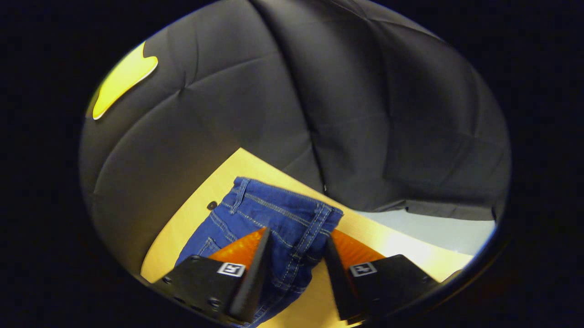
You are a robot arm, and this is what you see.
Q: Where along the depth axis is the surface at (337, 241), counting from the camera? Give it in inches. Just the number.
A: 3.9
